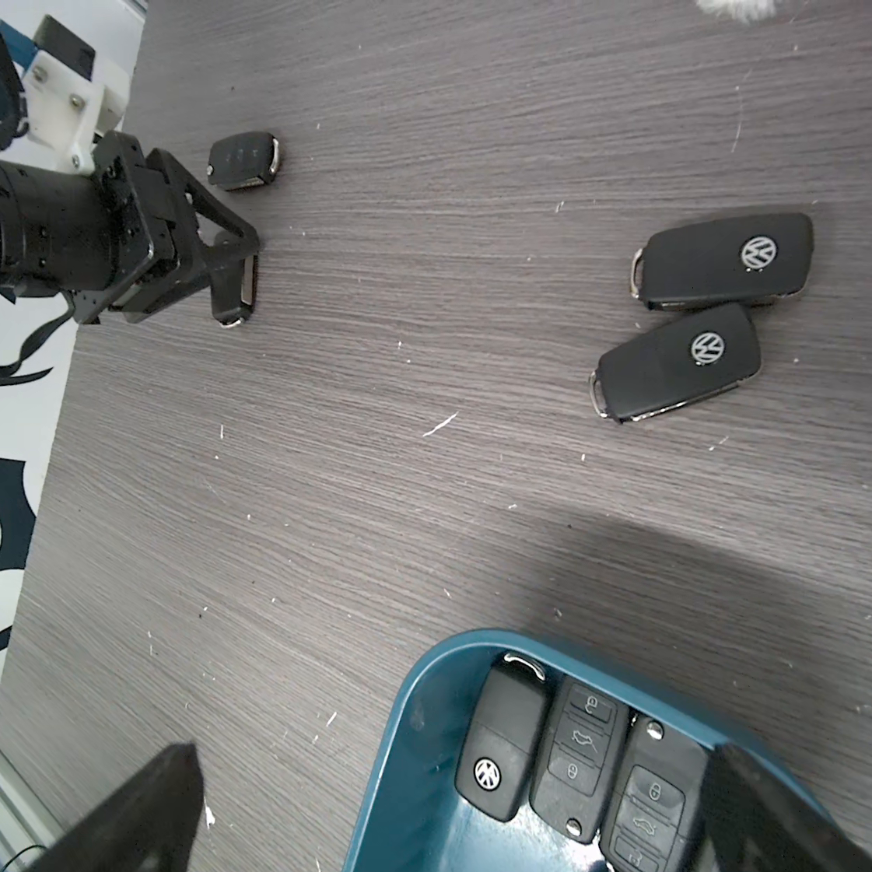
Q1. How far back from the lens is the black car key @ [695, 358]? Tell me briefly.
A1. Approximately 219 millimetres.

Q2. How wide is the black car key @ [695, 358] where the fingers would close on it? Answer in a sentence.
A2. My estimate is 33 millimetres.

